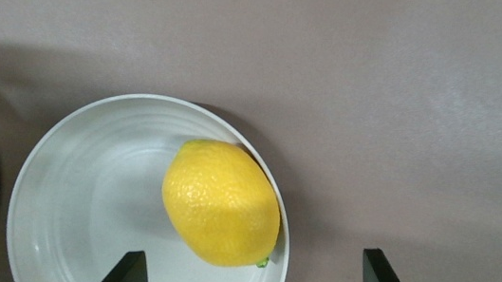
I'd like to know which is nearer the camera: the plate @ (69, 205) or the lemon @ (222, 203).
the lemon
